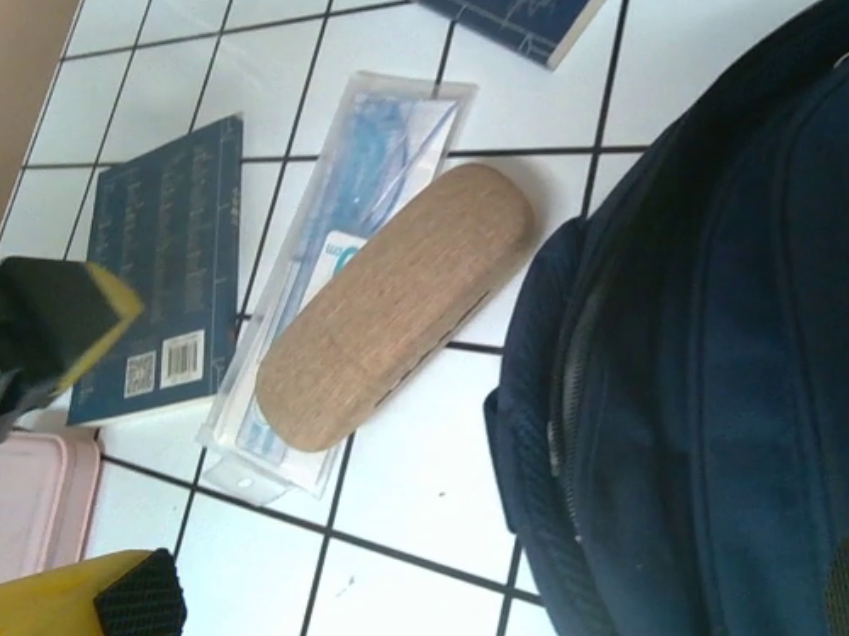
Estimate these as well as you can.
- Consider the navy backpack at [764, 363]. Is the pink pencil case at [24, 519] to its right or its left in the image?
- left
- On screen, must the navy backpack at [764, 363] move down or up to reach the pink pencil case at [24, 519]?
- down
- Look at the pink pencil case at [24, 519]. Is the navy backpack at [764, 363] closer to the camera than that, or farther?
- closer
